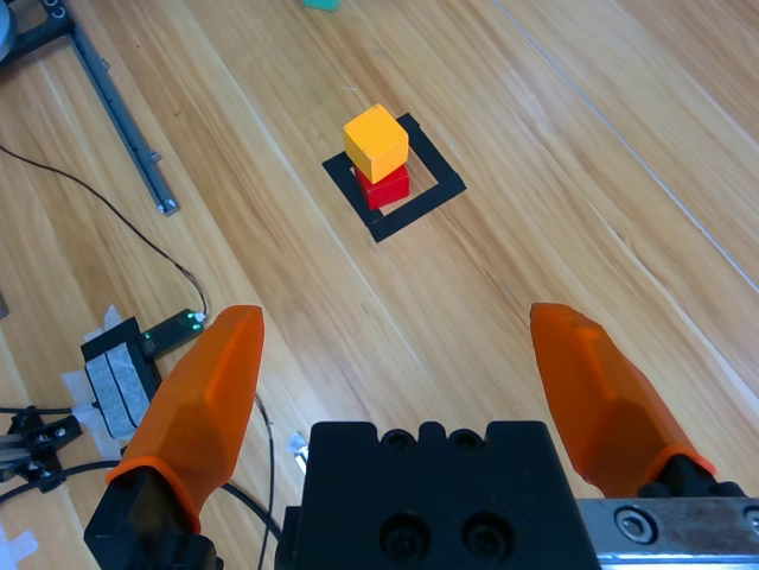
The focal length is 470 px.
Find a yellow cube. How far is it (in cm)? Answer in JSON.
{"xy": [375, 137], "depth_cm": 37.4}
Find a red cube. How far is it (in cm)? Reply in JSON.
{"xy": [394, 187], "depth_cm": 41.9}
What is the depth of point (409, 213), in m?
0.443
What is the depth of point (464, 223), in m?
0.437
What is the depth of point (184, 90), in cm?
49.1
